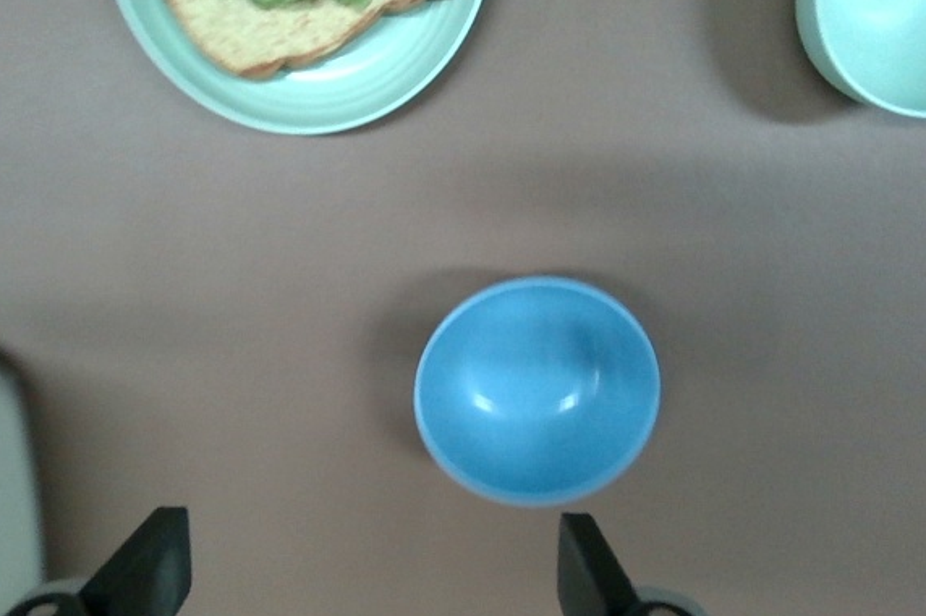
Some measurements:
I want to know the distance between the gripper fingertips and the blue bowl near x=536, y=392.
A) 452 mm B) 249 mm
B)
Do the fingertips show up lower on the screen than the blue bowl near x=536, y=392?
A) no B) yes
B)
